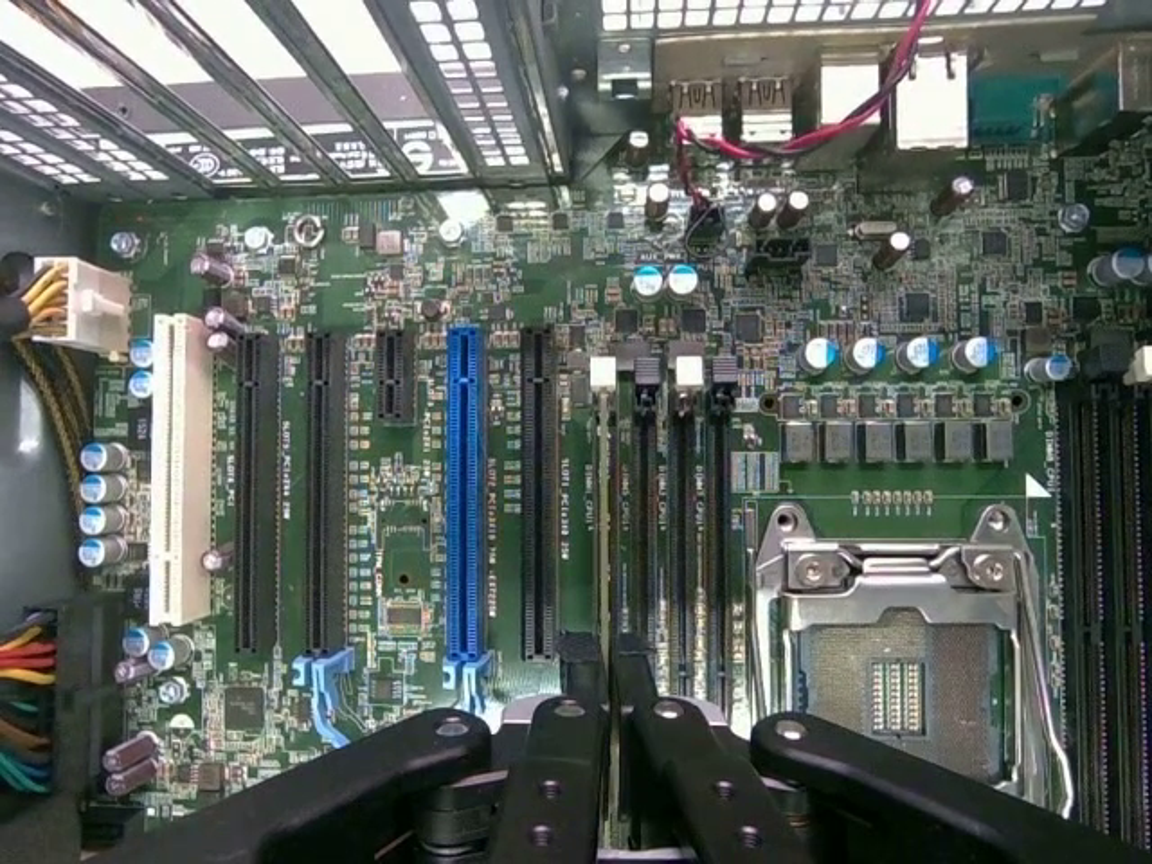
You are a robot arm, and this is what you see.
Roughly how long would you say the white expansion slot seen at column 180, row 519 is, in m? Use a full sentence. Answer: Measured along its longest side, the white expansion slot seen at column 180, row 519 is about 0.085 m.
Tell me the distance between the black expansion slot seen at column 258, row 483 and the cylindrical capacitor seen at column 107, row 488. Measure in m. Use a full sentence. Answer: The segment joining the black expansion slot seen at column 258, row 483 and the cylindrical capacitor seen at column 107, row 488 has a length of 0.043 m.
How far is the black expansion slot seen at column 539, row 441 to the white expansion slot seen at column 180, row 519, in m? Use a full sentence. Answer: The black expansion slot seen at column 539, row 441 and the white expansion slot seen at column 180, row 519 are 0.101 m apart.
